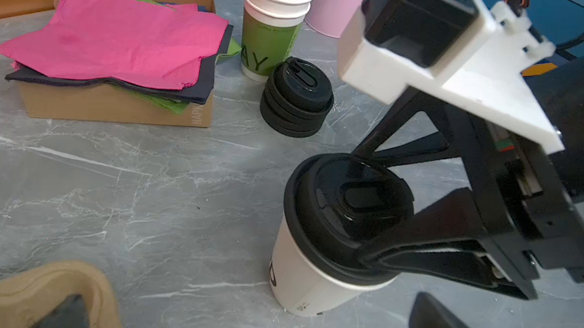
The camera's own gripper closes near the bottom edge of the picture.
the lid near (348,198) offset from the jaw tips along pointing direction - 108 mm.
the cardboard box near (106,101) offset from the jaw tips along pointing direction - 276 mm.
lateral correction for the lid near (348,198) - Right.
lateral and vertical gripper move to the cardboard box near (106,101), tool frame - Left 154 mm / down 56 mm.
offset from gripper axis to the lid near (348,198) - Right 66 mm / down 48 mm.
